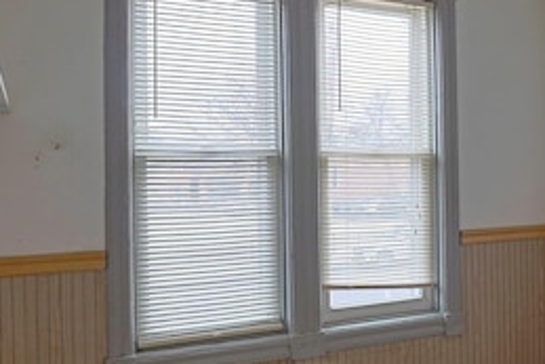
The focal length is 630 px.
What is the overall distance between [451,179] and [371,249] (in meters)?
0.57

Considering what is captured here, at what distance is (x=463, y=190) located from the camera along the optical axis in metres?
3.31

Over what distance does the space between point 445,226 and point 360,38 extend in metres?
1.06

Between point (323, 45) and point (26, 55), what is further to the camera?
point (323, 45)

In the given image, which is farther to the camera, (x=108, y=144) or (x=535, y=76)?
(x=535, y=76)

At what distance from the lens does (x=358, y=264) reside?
312 centimetres

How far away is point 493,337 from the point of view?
337 cm

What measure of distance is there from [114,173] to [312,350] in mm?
1207

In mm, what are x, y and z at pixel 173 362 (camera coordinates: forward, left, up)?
(2711, 404, -753)

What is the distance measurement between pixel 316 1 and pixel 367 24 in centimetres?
32

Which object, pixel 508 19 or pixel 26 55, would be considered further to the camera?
pixel 508 19

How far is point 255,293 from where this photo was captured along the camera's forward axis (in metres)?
2.91

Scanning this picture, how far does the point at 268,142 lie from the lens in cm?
292

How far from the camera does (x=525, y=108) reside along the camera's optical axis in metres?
3.46

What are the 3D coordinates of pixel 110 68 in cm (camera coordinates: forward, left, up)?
(262, 65, 47)

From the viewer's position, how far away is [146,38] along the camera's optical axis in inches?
106

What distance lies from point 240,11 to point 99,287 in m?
1.33

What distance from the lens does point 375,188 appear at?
10.3ft

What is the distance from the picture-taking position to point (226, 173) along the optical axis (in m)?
2.85

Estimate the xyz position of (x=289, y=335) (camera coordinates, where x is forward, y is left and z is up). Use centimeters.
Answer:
(293, -9, -70)

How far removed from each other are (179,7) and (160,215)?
2.96 ft
